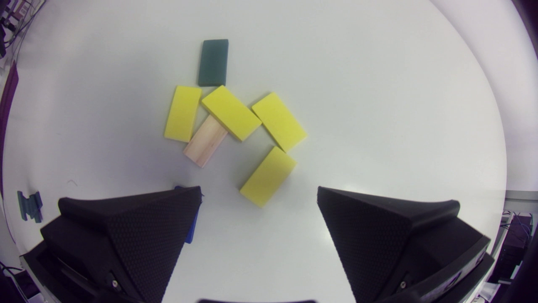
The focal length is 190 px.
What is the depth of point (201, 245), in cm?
13.1
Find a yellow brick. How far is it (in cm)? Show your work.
Position in the image: (258, 190)
Endpoints: (250, 200), (286, 154)
Apparent size = sqrt((286 - 250)^2 + (200 - 154)^2) = 58 px
True size: about 4.2 cm
Depth = focal length * true size / apparent size = 190 * 4.2 / 58 = 13.8 cm
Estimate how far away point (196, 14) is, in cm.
14.7
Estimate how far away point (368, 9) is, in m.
0.162
